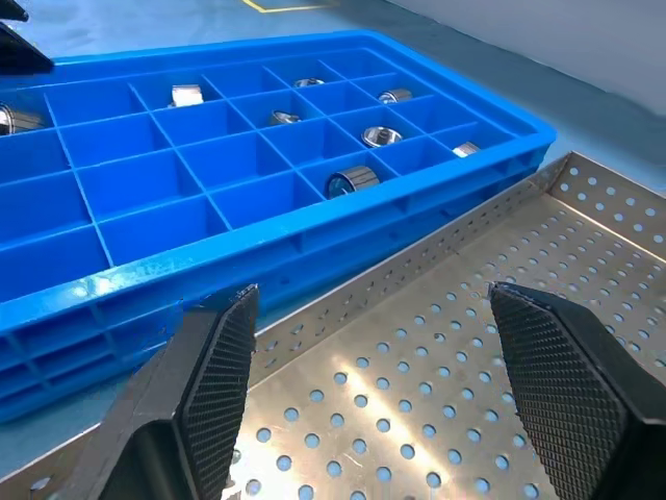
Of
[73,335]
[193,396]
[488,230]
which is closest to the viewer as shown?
[193,396]

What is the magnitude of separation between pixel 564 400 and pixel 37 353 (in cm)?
17.3

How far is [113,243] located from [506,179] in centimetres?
26.4

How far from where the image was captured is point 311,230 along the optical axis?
0.210 m

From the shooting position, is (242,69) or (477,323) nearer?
(477,323)

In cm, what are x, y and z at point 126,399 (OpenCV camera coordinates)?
(-3.1, 2.3, 6.1)

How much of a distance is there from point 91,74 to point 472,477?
0.350m

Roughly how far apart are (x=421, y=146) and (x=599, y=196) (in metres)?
0.148

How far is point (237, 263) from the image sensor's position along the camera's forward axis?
0.192 metres

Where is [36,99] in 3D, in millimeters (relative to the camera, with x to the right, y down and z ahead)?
(-204, -104, 281)

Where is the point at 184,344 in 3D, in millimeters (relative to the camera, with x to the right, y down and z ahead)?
(-25, 16, 71)

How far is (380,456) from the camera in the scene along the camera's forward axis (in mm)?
181

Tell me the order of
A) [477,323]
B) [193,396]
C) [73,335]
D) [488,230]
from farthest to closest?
1. [488,230]
2. [477,323]
3. [73,335]
4. [193,396]

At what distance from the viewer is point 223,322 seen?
0.253ft

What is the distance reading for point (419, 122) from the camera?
0.365 meters

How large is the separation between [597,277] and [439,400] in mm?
164

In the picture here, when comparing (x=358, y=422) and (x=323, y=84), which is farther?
(x=323, y=84)

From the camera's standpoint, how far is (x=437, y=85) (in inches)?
14.20

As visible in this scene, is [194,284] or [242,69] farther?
[242,69]

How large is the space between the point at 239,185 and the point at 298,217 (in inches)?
2.51

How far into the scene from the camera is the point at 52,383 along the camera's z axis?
6.80 inches

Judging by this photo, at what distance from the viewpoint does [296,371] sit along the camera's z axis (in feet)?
0.675

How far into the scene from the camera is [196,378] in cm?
6.5
